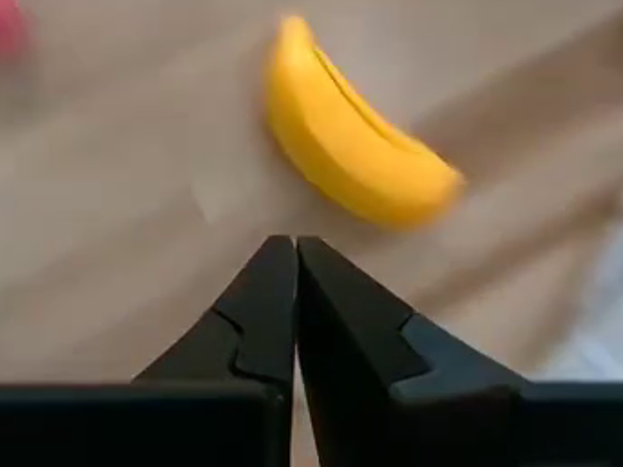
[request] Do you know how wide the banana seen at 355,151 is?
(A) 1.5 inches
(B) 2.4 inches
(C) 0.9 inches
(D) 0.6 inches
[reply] A
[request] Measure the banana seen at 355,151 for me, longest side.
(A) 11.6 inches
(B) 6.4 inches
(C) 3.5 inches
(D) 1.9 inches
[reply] C
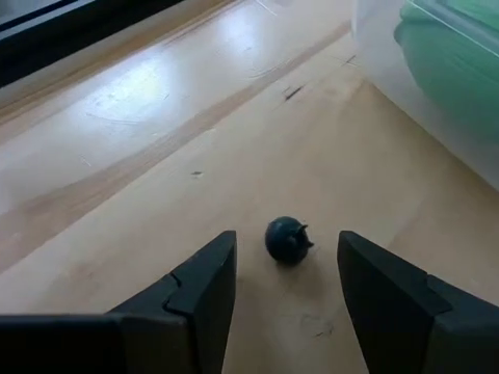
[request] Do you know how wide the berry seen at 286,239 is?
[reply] 0.6 inches
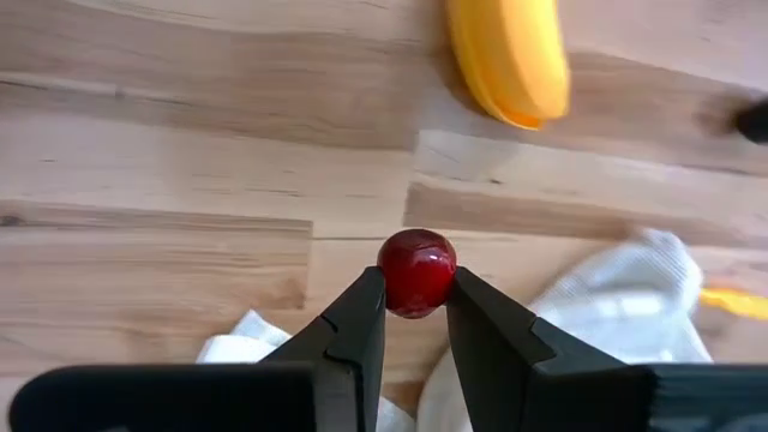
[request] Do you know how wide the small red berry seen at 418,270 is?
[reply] 0.7 inches
